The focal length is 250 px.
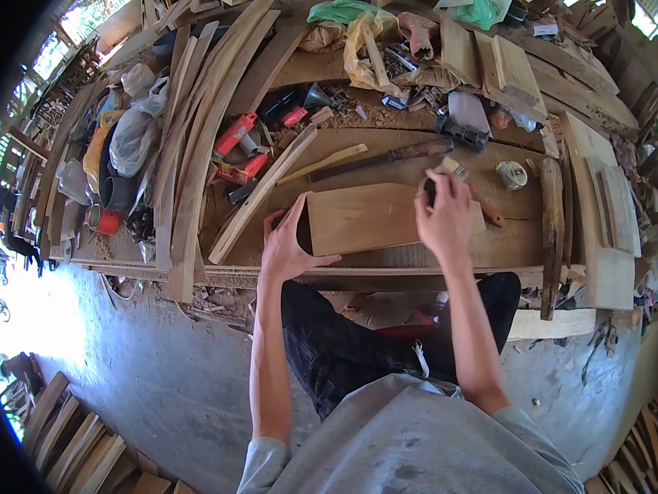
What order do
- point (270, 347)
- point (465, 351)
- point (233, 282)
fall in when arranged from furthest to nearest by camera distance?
point (233, 282) > point (270, 347) > point (465, 351)

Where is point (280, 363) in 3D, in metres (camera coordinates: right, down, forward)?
(-0.084, 0.189, 0.381)

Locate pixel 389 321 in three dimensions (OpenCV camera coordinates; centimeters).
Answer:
(24.9, 31.2, 101.2)

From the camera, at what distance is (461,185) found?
390mm

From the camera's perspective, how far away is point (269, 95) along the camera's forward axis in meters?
0.508

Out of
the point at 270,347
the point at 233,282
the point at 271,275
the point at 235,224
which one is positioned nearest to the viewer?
the point at 270,347

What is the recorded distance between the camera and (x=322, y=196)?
0.448m

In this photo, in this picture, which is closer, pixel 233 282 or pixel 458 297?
pixel 458 297

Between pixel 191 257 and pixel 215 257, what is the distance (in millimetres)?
62

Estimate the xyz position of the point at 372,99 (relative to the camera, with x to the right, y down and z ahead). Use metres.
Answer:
(0.094, -0.355, 0.531)

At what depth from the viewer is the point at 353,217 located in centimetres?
43.9

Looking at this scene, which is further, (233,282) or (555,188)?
(233,282)

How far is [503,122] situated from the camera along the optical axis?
1.570ft

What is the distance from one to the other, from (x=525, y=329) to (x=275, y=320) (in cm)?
119.7

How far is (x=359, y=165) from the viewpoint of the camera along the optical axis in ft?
1.615

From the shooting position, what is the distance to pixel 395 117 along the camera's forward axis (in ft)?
1.702

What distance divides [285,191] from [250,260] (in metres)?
0.154

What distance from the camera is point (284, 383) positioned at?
0.373m

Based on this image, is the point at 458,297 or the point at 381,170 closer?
the point at 458,297

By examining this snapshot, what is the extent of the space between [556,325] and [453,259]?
3.974ft

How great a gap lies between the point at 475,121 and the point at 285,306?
626 millimetres

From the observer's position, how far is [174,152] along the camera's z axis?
44.7 cm

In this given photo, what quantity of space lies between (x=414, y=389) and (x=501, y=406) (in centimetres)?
16.0
